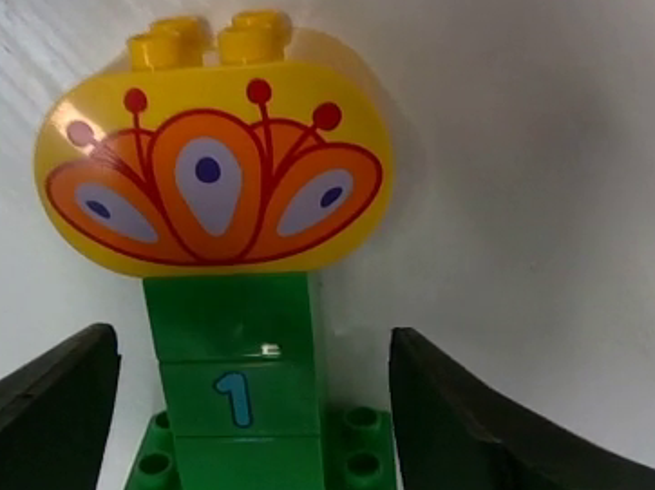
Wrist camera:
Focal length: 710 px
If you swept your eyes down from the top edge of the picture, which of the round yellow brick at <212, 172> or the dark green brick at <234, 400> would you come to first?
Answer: The round yellow brick
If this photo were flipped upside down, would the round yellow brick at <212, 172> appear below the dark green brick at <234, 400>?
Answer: Yes
